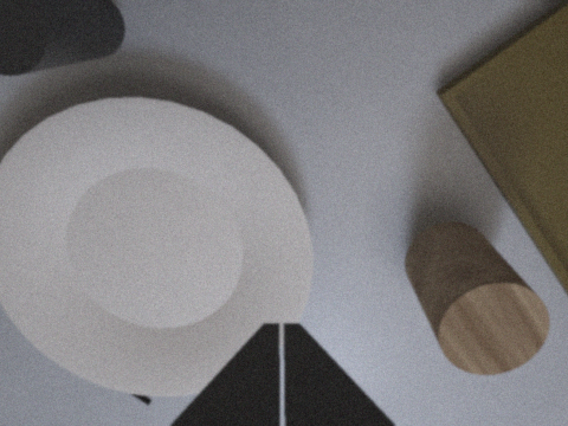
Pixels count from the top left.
Break down the path from the hand to the cylinder at (38,32) into its three gripper-frame parts. In inches, please. Reply in plain English.
Answer:
Should be 2.9 inches left, 2.8 inches up and 2.1 inches forward.
If the gripper were to line up with the plate at (143,244), would it shift left or right? Reply in plain English.
Answer:
That's left.
Give the two-axis move, ignoring depth, that centers the gripper on the spot at (562,120). In inches, please. Reply in plain English.
Answer:
Slide 5.1 inches right and 1.3 inches up.
how much the gripper must go left-right, up-down and front-back for touching the spot at (162,6) in inches? Reply in plain English.
Answer:
Move 2.0 inches left, 3.2 inches up and 5.2 inches forward.
How distant is the cylinder at (475,299) from the gripper fingertips in inches? Reply in plain English.
Answer:
I estimate 4.2 inches.
4 inches forward along the gripper axis — would that still leave it short of the plate at (143,244)?
Answer:
yep
how far r the fingers from the spot at (486,312)
In inches, please. Reply in plain English.
Answer:
Roughly 4.4 inches.
What's the range from the camera to the spot at (562,120) in inches? Reply in plain English.
Answer:
9.1 inches, roughly.
